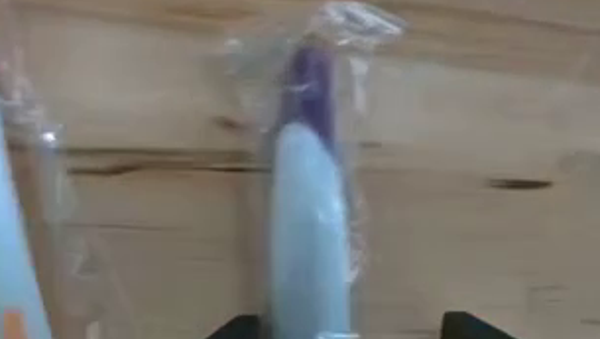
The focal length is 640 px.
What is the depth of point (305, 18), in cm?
9.1
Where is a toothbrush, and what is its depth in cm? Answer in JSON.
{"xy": [311, 326], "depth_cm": 10.3}
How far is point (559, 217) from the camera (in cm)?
10.2
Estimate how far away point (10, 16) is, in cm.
8.8
